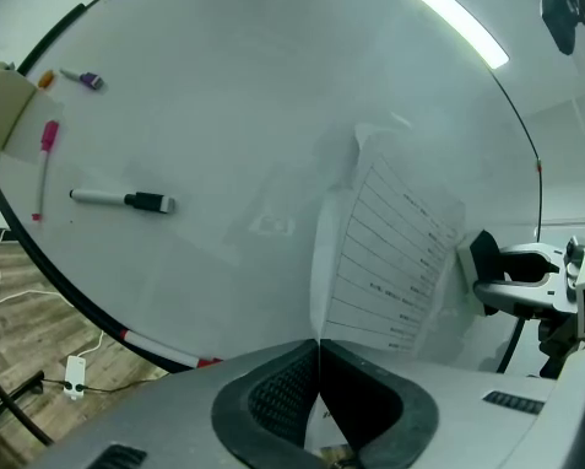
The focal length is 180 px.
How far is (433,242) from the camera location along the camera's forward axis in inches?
6.67

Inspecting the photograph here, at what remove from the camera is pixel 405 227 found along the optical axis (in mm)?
162

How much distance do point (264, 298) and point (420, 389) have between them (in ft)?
0.408

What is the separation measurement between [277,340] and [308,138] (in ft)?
0.602

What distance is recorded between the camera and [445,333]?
0.581 feet

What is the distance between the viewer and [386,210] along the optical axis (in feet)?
0.518

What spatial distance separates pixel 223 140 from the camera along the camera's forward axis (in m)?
0.153

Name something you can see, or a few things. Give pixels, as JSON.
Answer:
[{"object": "pink marker", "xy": [47, 141]}, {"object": "black marker", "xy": [120, 200]}]

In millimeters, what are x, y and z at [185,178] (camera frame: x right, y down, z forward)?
(-90, -48, 147)

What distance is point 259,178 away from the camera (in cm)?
15.4

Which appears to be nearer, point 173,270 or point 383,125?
point 173,270

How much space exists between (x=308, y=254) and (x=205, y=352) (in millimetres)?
125

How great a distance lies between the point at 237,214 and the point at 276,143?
0.071m

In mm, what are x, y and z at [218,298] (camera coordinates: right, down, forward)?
(-61, 51, 141)

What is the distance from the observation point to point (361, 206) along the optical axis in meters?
0.153

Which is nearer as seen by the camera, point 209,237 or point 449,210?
point 209,237

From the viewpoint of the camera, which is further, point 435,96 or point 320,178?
point 435,96

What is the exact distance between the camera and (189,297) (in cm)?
13.8
